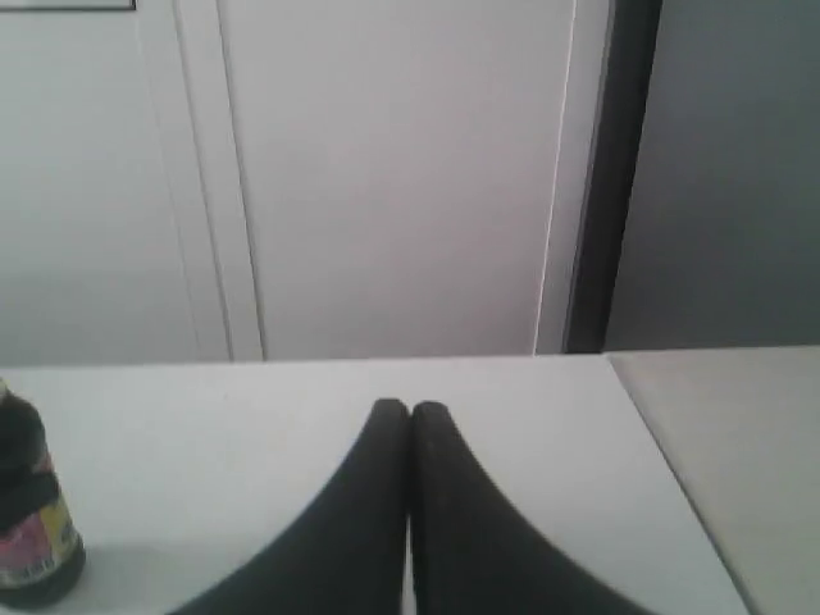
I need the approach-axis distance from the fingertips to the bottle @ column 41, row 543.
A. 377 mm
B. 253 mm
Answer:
B
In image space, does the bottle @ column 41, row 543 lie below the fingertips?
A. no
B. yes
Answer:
B
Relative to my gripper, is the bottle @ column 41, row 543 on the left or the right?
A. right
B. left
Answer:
B
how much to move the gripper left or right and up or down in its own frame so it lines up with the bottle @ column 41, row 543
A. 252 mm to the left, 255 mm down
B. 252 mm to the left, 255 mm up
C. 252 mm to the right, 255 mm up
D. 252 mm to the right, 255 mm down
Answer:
A
